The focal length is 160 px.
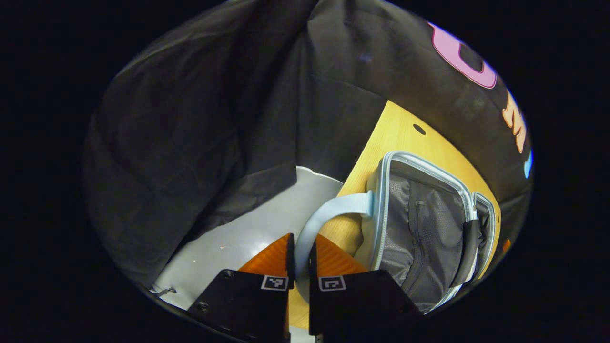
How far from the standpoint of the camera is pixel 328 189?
0.98m

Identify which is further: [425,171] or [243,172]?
[243,172]

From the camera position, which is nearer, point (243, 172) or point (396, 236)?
point (396, 236)

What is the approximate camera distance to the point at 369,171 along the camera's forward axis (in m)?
0.24

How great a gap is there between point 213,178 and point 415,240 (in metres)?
0.60

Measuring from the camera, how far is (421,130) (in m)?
0.39

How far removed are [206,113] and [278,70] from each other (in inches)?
11.46

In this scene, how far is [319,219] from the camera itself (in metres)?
0.12

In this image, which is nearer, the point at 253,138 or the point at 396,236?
the point at 396,236

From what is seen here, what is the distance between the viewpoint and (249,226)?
2.510 feet

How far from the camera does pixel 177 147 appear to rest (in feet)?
0.98

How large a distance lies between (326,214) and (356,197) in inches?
1.38

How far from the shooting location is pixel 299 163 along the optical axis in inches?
40.35

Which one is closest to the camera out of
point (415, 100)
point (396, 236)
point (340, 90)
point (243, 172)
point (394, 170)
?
point (396, 236)

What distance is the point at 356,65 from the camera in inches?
15.85

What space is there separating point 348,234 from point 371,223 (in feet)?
0.13

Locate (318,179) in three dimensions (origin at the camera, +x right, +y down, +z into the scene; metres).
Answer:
(0.093, 0.032, 1.014)

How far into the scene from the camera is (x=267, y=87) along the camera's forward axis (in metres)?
0.43

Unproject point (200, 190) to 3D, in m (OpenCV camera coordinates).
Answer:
(-0.381, 0.065, 0.461)

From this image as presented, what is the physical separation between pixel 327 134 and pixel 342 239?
0.68 meters

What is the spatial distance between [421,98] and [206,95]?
2.290 feet

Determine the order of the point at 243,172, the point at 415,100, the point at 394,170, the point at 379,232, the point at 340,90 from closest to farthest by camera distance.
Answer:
the point at 379,232 < the point at 394,170 < the point at 415,100 < the point at 340,90 < the point at 243,172

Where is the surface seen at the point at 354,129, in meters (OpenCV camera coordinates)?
(0.233, -0.244, 0.660)
